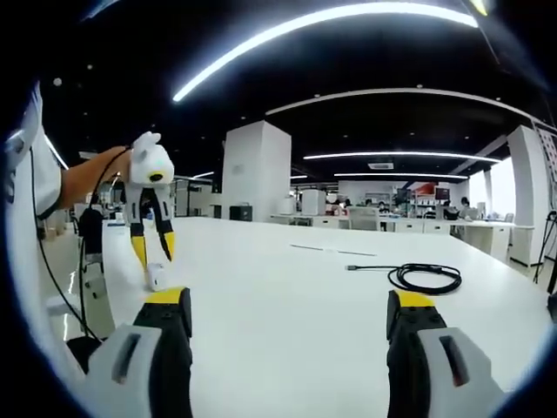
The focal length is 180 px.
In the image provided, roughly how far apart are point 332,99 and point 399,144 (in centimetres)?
254.7

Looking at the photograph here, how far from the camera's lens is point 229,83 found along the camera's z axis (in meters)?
2.253

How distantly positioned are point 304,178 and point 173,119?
160.73 inches

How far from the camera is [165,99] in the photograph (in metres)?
2.292

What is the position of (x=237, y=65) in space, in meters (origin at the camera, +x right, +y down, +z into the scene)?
(-0.713, -2.049, 1.880)

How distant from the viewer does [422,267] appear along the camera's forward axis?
1.097ft

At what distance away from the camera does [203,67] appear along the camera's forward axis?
1.767m

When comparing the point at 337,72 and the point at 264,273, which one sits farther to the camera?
the point at 337,72

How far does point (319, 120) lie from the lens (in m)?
3.501

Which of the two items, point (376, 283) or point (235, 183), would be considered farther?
point (235, 183)

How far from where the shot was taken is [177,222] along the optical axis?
4.108ft

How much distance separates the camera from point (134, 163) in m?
0.205

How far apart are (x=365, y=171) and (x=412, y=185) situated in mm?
1813

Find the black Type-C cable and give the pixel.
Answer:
(425, 277)

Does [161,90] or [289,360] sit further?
[161,90]

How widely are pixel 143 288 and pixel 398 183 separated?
21.249 feet

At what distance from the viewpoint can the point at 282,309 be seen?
230 mm

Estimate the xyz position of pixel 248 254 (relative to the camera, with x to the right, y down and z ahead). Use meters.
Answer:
(-0.116, 0.122, 0.517)
